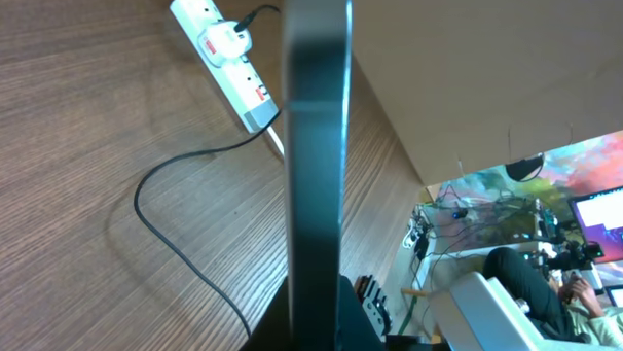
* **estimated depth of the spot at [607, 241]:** 2.0 m
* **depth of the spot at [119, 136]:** 0.4 m
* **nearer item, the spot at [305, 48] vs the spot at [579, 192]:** the spot at [305, 48]
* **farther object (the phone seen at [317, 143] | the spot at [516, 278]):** the spot at [516, 278]
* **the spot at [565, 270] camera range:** 1.6 m
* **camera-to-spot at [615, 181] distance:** 1.9 m
